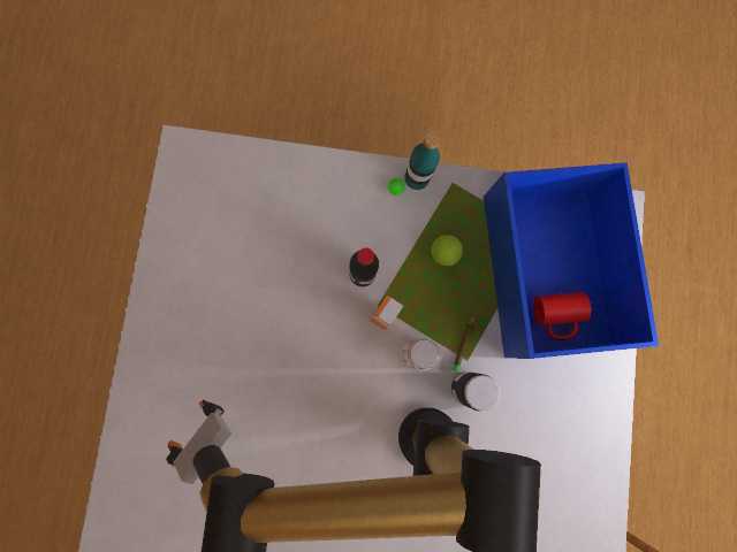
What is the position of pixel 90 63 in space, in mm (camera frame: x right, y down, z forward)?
(-1113, -850, 2103)

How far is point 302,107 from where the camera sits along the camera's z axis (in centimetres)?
211.1

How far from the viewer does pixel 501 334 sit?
1196mm

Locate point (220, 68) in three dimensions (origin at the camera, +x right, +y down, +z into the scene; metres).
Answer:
(-0.597, -0.839, 2.122)

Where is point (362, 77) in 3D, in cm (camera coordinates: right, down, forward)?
(-2.6, -80.9, 214.0)

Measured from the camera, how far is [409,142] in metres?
2.108

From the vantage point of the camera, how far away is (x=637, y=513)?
1934 mm

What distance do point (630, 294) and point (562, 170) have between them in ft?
0.981

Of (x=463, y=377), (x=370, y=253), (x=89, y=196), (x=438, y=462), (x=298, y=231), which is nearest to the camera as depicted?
(x=438, y=462)

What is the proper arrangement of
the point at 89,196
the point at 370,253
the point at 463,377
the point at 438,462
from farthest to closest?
the point at 89,196
the point at 463,377
the point at 370,253
the point at 438,462

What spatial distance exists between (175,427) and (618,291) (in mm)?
1011

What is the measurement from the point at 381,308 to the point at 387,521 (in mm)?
398

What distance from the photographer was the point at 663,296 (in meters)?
2.057

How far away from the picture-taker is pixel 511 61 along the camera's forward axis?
2176 millimetres

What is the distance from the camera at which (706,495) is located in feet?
6.407

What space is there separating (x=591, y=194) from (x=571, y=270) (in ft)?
0.609

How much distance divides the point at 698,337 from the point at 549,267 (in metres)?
1.211

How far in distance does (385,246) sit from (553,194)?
42.1cm

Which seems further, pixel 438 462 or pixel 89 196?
pixel 89 196

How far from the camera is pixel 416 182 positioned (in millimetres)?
1189

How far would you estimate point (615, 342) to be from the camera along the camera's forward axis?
1184mm

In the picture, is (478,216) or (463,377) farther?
(478,216)

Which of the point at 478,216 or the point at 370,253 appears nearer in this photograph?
the point at 370,253
